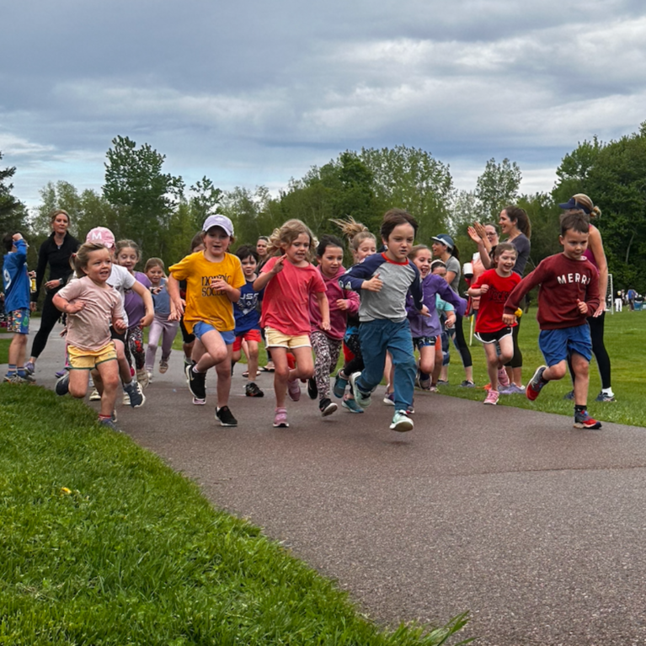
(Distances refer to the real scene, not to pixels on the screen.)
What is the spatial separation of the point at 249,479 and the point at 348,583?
2186 mm

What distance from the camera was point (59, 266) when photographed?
12.3m

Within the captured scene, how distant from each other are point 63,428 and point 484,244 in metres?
5.75

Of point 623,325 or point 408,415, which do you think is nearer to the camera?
point 408,415

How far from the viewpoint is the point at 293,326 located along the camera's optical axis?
29.3ft

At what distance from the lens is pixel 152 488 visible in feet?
17.8

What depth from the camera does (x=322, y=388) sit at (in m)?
9.42

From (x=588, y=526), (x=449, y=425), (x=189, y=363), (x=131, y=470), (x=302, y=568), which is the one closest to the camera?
(x=302, y=568)

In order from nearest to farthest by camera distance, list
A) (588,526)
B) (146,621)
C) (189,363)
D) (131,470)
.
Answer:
(146,621) → (588,526) → (131,470) → (189,363)

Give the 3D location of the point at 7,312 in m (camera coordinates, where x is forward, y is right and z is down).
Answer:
(12.23, -4.08, -0.13)

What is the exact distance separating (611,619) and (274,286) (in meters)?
5.91

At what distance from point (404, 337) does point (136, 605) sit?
5.33 meters

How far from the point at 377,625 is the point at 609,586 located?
1.06 metres

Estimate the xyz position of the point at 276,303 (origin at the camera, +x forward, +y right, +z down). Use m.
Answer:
(8.98, -0.44, -0.18)

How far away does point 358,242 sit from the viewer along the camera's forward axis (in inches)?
412

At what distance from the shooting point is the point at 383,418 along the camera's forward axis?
9.38 m

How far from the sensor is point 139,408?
10023mm

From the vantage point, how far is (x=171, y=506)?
497 centimetres

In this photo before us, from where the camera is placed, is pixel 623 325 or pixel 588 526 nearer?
pixel 588 526

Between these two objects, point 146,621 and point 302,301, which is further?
point 302,301

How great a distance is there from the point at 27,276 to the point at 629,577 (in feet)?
33.4

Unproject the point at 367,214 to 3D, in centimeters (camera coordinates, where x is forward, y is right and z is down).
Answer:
(7800, 368, -896)

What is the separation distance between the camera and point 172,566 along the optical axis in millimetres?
3857
